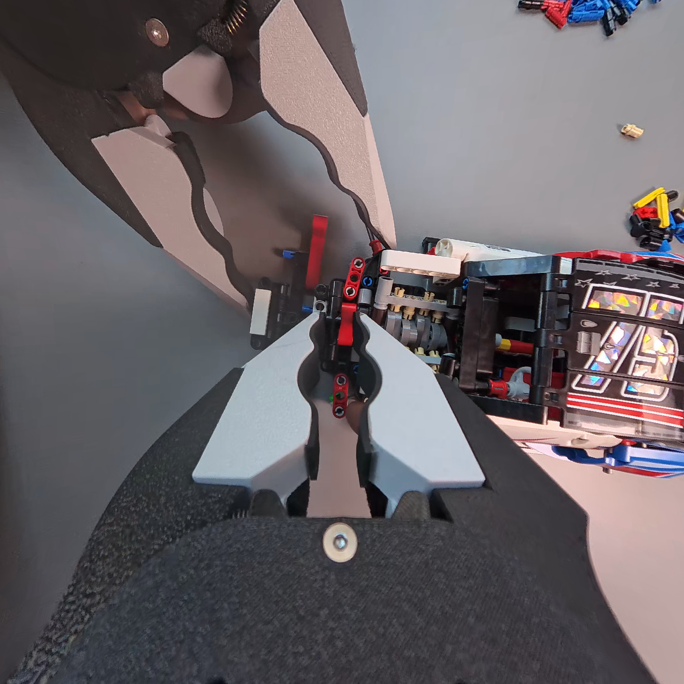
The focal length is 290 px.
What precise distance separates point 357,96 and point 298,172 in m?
0.084

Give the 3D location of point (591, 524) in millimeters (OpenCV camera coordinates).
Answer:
(164, 120, 188)

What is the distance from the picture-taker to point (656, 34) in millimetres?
210

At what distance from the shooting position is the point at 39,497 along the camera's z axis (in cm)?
16.1

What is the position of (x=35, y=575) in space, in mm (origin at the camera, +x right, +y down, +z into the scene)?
(-169, 129, 159)

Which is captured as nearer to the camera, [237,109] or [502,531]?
[502,531]

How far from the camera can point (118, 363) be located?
0.552 ft

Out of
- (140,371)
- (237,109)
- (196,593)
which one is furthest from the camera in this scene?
(140,371)

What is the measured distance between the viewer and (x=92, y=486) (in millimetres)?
164

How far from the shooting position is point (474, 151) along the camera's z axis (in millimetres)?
194

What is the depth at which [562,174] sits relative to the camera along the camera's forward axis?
0.199 metres

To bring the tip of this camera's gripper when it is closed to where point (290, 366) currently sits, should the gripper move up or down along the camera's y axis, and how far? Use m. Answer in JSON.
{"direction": "down", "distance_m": 0.023}

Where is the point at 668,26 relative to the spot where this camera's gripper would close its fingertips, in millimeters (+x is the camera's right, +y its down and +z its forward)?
(240, -217, 58)

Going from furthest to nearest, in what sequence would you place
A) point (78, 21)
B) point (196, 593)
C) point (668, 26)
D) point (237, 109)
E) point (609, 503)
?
point (668, 26)
point (609, 503)
point (237, 109)
point (78, 21)
point (196, 593)

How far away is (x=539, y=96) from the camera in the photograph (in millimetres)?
200

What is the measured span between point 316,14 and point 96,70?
71 mm

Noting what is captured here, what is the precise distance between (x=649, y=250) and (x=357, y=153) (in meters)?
0.223

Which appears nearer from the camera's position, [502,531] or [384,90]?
[502,531]

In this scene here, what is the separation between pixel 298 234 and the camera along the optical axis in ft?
0.595

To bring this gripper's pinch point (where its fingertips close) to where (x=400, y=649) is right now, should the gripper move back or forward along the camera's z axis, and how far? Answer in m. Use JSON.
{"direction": "back", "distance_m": 0.114}

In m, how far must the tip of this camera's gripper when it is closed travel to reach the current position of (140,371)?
0.124

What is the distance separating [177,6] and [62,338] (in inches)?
6.70

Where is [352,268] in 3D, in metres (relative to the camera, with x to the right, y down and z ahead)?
(0.005, -0.040, 0.155)

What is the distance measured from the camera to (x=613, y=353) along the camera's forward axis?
11.9 cm

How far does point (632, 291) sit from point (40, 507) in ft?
1.034

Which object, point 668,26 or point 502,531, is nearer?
point 502,531

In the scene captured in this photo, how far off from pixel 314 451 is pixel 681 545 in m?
0.285
